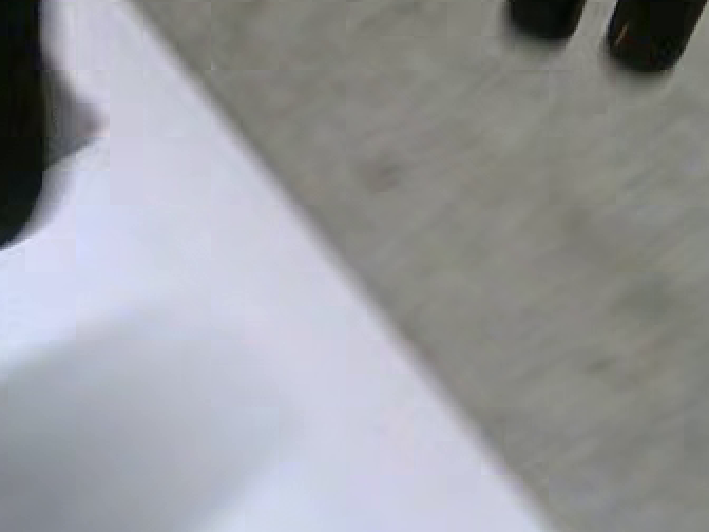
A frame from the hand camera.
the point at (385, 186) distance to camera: 0.615 metres
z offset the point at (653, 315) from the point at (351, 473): 0.099 metres
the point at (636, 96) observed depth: 0.546 metres
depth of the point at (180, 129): 0.580 metres
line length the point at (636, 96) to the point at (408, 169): 0.165 metres
